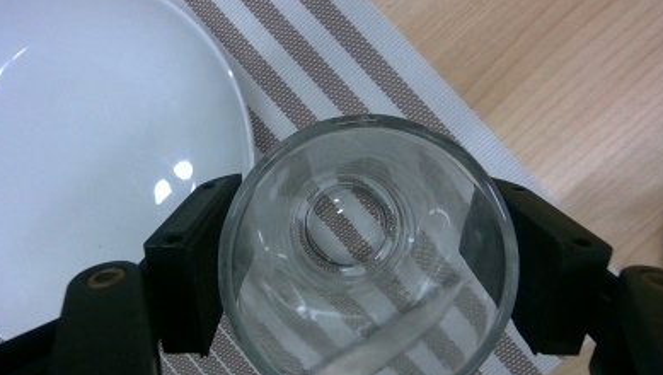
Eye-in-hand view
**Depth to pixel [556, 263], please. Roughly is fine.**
Approximately 0.07 m.

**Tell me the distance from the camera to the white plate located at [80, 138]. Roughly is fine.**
Approximately 0.21 m.

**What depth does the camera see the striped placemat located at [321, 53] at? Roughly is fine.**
Approximately 0.19 m.

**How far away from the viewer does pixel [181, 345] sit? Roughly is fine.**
Approximately 0.08 m.

